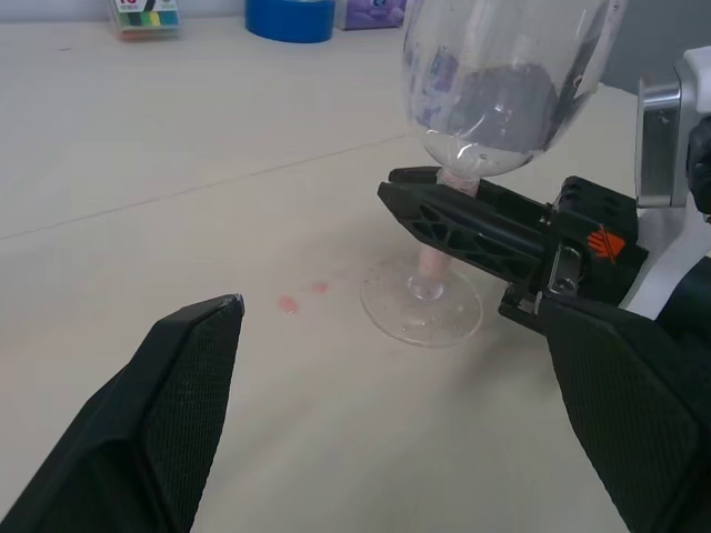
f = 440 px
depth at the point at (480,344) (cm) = 22
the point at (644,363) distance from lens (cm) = 7
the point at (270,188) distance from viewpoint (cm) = 30
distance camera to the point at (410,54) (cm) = 15
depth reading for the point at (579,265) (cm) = 16
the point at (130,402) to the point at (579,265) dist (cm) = 15
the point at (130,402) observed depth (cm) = 6
